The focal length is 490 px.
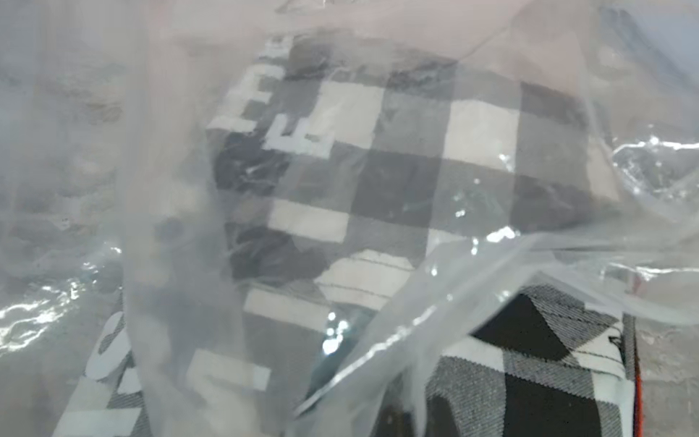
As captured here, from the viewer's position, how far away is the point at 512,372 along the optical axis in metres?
0.203

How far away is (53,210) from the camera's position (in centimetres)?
32.8

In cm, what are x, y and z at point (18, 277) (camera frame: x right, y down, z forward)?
(-18.5, 2.8, 31.4)

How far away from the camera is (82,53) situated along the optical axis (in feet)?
1.232

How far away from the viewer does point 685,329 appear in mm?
265

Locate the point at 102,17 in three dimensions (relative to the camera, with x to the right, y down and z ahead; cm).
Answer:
(-18.8, -14.8, 38.9)

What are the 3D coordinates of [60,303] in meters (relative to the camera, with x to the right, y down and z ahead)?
(-0.157, 0.041, 0.306)

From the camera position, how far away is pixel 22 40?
0.385 metres

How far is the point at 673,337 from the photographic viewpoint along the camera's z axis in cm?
26.5

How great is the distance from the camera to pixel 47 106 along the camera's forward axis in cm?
35.9

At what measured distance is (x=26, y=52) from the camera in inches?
14.99

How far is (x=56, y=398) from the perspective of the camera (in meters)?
0.288
